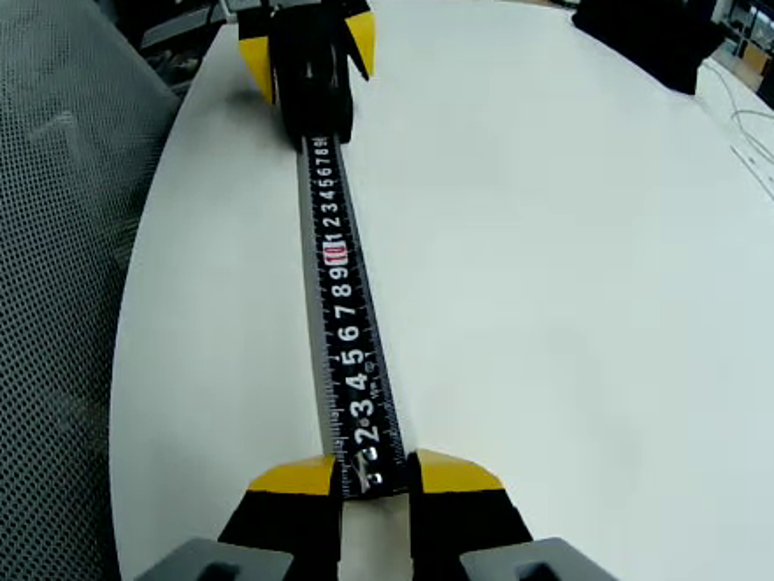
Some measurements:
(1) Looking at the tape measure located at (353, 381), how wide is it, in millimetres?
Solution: I'd estimate 25 millimetres.
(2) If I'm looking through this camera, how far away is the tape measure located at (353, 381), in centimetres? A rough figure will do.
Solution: Around 13 centimetres.
